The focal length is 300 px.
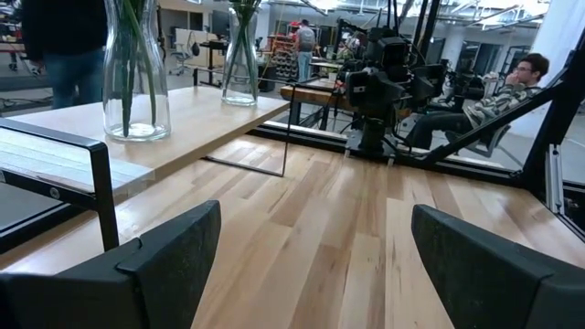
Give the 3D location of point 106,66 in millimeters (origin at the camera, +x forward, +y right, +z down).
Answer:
(253, -162, -87)

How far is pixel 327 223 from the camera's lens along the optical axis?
17.77 inches

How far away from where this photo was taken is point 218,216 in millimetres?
105

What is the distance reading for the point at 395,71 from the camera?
0.561 metres

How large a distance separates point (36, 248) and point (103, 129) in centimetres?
18.0

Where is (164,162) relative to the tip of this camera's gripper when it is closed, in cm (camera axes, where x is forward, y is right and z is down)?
(13.3, -11.7, -2.3)

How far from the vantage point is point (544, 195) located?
0.633m

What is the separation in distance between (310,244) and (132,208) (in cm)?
26.8

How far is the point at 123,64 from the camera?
0.251 metres

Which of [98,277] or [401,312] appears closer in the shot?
[98,277]

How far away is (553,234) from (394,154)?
0.337m

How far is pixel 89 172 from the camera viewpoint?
211 millimetres

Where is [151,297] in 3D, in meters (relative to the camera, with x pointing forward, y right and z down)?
(0.064, -0.031, 0.029)

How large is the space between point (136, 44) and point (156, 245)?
24.2cm

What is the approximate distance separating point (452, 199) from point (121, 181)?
0.570 m

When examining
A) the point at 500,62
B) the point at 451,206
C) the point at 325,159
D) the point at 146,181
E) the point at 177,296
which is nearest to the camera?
the point at 177,296

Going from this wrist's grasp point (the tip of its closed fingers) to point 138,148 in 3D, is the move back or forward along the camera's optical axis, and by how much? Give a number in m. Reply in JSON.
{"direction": "forward", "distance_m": 0.154}

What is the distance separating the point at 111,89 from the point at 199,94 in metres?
0.256

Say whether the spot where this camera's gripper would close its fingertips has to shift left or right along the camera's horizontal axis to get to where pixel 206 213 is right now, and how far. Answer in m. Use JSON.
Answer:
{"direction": "left", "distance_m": 0.038}

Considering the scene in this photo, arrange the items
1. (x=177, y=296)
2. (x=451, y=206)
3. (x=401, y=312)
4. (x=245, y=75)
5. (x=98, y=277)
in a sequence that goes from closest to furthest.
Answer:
1. (x=98, y=277)
2. (x=177, y=296)
3. (x=401, y=312)
4. (x=245, y=75)
5. (x=451, y=206)

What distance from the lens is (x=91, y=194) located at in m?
0.183

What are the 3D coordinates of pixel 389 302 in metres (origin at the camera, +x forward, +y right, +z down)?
(0.319, 0.103, 0.147)

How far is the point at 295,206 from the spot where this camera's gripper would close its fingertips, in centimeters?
38.6

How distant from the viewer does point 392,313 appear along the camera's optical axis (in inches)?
12.05

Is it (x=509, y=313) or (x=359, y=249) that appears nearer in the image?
(x=509, y=313)

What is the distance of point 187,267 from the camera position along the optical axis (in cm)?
8.1

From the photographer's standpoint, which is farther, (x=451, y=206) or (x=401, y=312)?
(x=451, y=206)
